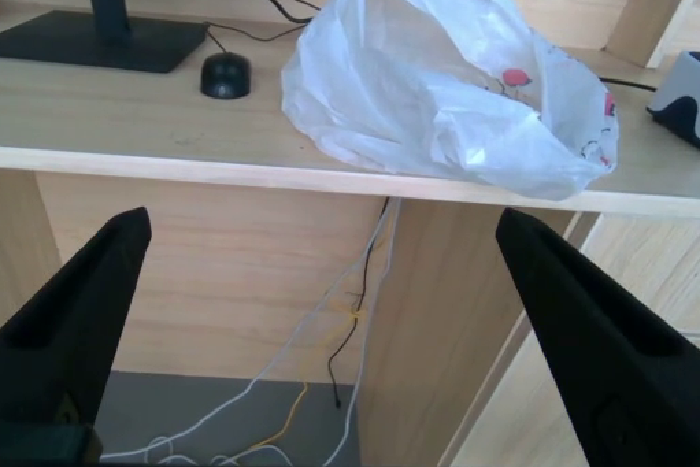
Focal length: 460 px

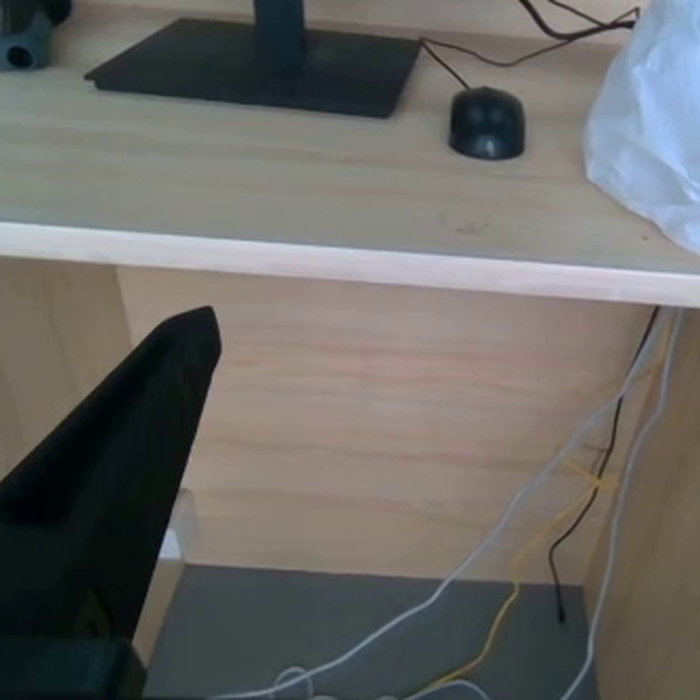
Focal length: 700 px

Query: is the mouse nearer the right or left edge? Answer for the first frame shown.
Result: left
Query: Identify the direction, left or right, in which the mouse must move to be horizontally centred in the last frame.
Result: left
